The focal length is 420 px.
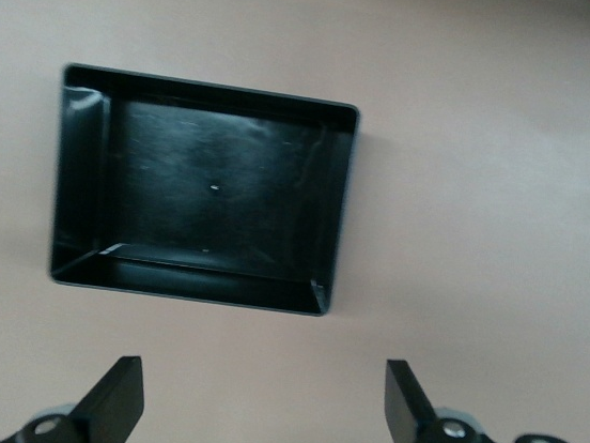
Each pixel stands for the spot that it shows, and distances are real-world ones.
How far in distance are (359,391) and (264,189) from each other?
32.4 centimetres

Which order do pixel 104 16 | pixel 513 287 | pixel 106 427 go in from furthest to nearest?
pixel 513 287 → pixel 104 16 → pixel 106 427

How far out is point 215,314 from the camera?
582 millimetres

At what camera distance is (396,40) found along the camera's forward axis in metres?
0.537

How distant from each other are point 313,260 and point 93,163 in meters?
0.317

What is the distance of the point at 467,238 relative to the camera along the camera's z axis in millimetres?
577

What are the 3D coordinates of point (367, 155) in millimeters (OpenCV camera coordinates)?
(97, -89, 557)

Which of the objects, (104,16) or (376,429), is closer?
(104,16)

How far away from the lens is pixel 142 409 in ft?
0.501

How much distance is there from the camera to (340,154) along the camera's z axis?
53.1cm

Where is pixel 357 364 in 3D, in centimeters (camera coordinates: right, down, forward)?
(9.1, 20.6, 59.8)

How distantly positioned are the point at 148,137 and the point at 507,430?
67.3 centimetres

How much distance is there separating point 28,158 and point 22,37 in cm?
15.3

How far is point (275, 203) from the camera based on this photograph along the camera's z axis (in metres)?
0.562

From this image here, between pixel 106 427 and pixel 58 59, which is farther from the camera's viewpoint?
pixel 58 59

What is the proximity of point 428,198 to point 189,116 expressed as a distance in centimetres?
34.0

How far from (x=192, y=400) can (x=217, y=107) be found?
0.415 meters

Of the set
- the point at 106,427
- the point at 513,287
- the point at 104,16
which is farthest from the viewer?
the point at 513,287

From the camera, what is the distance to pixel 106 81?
0.487 metres

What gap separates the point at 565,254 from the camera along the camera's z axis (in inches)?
23.05

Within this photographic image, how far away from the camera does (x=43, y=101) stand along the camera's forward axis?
0.535 m

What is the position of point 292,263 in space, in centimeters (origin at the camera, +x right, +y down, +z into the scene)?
(-0.4, 5.8, 57.5)

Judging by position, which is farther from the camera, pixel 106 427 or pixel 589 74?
pixel 589 74
